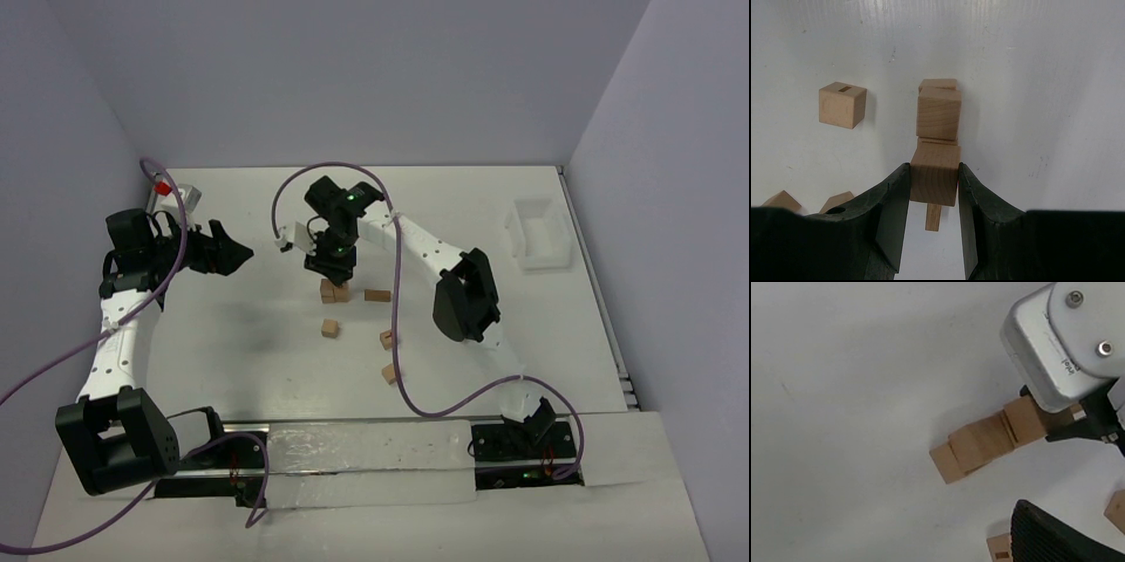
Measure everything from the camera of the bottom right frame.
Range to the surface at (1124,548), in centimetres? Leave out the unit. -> 45.7
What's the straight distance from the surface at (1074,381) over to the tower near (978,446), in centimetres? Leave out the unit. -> 17.4
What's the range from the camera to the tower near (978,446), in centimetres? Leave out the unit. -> 34.8
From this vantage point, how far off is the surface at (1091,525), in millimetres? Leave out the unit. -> 449
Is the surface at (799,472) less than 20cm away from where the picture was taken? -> Nope
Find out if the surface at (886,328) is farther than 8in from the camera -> Yep
